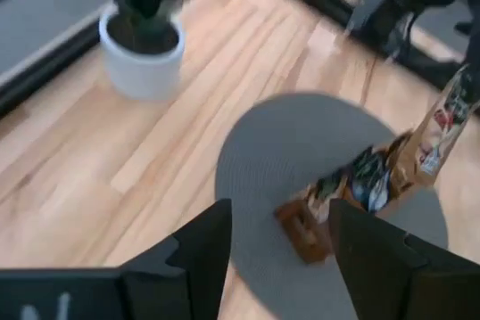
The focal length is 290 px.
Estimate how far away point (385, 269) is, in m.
0.068
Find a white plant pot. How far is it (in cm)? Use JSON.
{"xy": [143, 74], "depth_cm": 33.4}
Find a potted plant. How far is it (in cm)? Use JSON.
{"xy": [141, 32], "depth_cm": 32.1}
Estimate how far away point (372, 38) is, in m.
0.601
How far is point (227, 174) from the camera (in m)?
0.373
